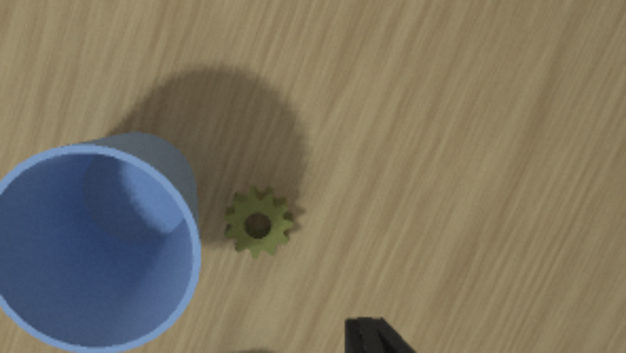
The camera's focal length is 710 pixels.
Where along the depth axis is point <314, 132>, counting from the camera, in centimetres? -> roughly 35.4 cm
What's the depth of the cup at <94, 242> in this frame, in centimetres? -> roughly 34.5 cm
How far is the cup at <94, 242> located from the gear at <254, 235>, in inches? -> roughly 3.1 in
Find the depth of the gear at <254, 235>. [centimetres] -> roughly 35.5 cm
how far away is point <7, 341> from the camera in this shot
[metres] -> roughly 0.376 m
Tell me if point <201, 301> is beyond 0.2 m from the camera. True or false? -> true
